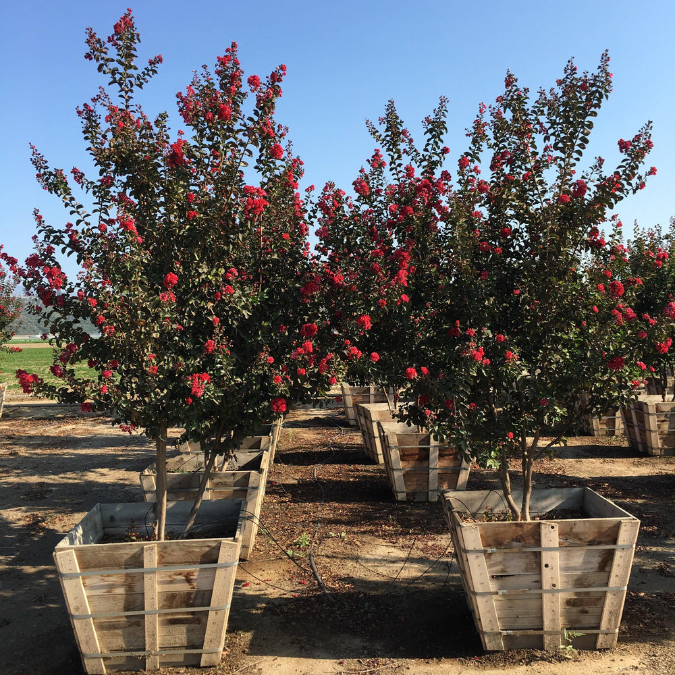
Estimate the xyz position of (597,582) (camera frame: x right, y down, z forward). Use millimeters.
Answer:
(1871, 1764, 4062)

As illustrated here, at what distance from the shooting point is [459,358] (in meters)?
4.59

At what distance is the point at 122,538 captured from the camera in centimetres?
497

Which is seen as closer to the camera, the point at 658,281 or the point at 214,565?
the point at 214,565

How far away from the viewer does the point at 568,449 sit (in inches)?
430

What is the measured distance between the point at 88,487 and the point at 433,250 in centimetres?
696

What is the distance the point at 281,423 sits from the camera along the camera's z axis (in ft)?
39.7

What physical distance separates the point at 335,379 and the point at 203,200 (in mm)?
1824

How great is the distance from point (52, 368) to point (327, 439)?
345 inches

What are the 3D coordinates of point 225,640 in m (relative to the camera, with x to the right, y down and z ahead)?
(-0.86, 2.34, 4.34)

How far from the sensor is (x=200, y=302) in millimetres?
4551

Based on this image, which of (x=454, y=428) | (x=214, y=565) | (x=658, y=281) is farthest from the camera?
(x=658, y=281)

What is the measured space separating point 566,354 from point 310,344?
218cm

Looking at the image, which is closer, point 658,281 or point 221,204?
point 221,204

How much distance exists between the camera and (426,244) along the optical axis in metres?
5.13

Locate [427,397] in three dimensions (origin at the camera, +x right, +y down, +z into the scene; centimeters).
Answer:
(76, 50, 472)

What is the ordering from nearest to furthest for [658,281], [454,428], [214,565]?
[214,565]
[454,428]
[658,281]

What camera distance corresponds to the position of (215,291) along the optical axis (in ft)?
15.1

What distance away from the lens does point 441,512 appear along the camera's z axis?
729 cm

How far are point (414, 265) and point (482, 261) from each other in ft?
2.02

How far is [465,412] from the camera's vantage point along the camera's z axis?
4.67m

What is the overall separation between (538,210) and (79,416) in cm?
1514
